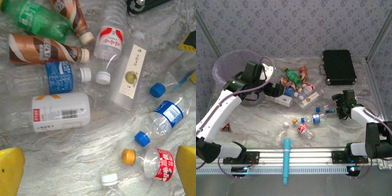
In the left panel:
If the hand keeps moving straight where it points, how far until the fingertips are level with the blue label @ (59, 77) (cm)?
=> Still 22 centimetres.
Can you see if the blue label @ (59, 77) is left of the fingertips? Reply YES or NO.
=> YES
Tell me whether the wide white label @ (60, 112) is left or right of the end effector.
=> Should be left.
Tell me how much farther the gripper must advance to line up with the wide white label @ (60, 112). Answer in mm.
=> Close to 179 millimetres.
